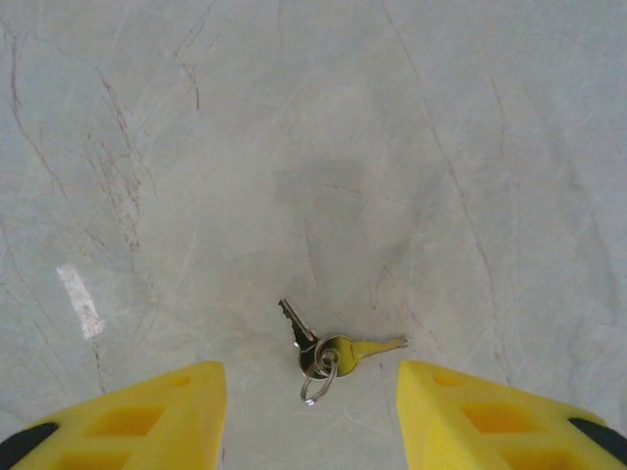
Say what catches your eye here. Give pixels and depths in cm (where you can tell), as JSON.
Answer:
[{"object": "small split ring", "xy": [315, 385]}, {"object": "key", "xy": [294, 326], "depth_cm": 12.6}]

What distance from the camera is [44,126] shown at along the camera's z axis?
4.81 inches

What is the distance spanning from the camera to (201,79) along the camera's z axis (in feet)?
0.39

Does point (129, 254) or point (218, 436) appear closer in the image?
point (218, 436)

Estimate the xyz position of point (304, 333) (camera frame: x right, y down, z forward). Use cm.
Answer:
(-0.1, 3.2, 12.6)

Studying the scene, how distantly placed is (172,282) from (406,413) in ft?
0.27

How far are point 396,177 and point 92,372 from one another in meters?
0.12

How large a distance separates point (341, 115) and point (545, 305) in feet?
0.30

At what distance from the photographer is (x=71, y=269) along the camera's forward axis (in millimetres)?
127

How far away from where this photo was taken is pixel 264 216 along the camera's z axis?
0.12 meters

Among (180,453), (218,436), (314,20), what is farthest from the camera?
(314,20)

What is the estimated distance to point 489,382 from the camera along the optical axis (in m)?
0.08

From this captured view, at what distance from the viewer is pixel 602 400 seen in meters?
0.13

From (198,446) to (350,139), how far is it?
9.2 centimetres

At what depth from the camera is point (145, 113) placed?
121 millimetres

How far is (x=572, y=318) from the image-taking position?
125 mm

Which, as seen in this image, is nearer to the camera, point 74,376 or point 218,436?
point 218,436

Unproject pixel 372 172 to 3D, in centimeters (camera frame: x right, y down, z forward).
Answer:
(2.0, -2.0, 12.1)
